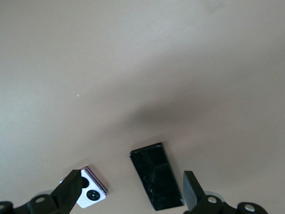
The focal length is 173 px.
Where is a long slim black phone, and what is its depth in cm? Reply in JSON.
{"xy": [156, 176], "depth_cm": 35.6}
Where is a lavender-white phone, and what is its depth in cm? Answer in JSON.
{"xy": [91, 193], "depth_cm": 38.0}
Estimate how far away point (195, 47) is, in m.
0.280
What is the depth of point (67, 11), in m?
0.277
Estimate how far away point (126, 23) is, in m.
0.276
